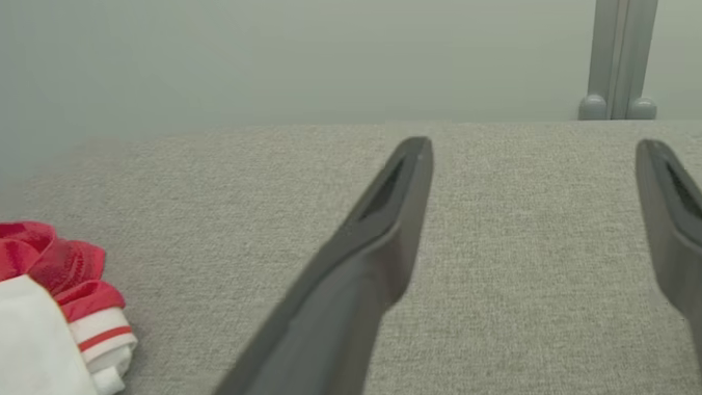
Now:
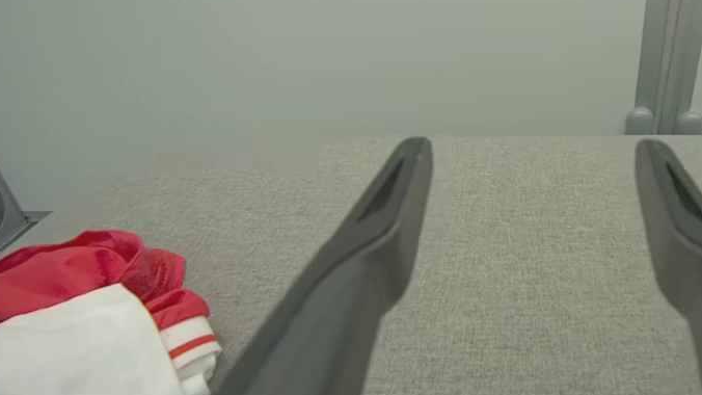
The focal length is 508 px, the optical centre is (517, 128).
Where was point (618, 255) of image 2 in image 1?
[554, 236]
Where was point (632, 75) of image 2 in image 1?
[584, 62]
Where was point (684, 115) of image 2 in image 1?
[636, 102]
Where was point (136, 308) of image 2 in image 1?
[44, 300]
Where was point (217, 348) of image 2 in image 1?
[132, 340]
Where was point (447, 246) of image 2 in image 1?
hidden
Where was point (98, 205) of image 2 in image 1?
[16, 197]
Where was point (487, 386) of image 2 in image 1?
[415, 369]
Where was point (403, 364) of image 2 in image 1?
hidden
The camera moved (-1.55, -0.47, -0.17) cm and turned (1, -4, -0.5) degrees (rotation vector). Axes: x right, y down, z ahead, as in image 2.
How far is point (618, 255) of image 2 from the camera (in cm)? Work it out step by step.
Match in image 1: (554, 236)
Lens distortion: small
Without the rotation = (554, 236) rotated by (-1, 4, 0.5) degrees = (589, 247)
Disparity in x = 589 - 618 = -29 px
Pixels from centre = 589 - 517 = 72 px
Depth = (focal length · move right - pixels from centre · move ahead) / disparity = (508 · (-1.55) - 72 · (-0.17)) / (-29) = (-787.4 - (-12.24)) / (-29) = -775.16 / (-29) = 26.7 cm
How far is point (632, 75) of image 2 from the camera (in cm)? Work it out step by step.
Match in image 1: (584, 62)
Lens distortion: small
Without the rotation = (584, 62) rotated by (-1, 4, 0.5) degrees = (621, 71)
Disparity in x = 621 - 632 = -11 px
Pixels from centre = 621 - 517 = 104 px
Depth = (focal length · move right - pixels from centre · move ahead) / disparity = (508 · (-1.55) - 104 · (-0.17)) / (-11) = (-787.4 - (-17.68)) / (-11) = -769.72 / (-11) = 70.0 cm
